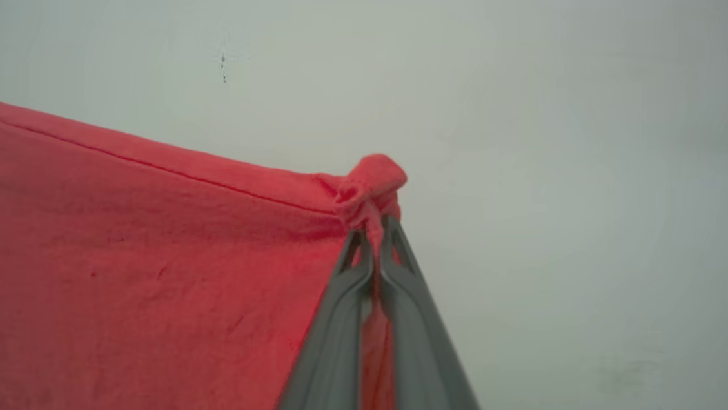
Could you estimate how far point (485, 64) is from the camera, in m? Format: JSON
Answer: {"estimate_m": 0.403}
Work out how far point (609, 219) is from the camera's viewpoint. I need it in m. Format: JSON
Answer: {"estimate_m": 0.397}
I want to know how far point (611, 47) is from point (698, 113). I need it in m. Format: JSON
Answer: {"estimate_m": 0.131}
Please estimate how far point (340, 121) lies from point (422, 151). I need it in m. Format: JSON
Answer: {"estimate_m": 0.129}
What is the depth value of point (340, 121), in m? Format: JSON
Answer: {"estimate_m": 0.463}
